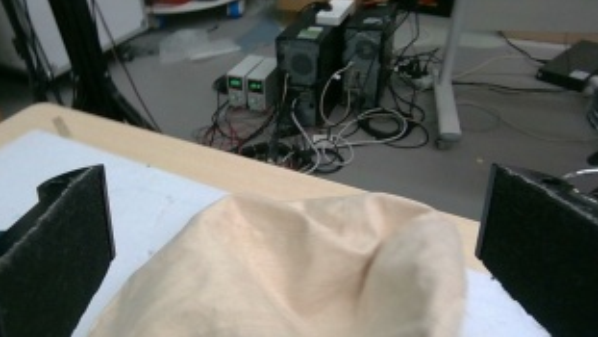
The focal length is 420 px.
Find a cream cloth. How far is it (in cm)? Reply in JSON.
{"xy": [297, 301], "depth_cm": 28.9}
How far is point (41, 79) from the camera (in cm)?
116.8
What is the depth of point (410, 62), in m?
1.957
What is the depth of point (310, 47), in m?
1.462
